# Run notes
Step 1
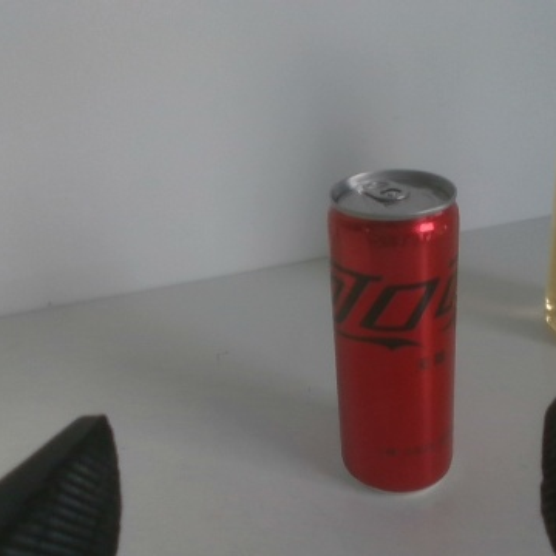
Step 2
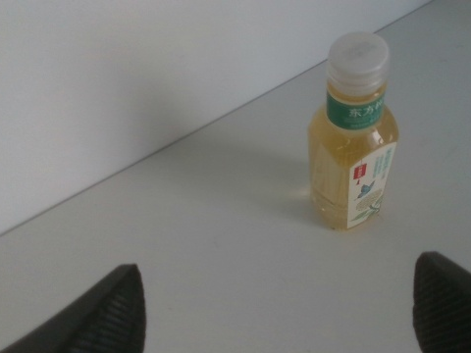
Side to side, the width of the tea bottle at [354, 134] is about 69 mm.
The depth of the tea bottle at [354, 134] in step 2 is 325 mm.
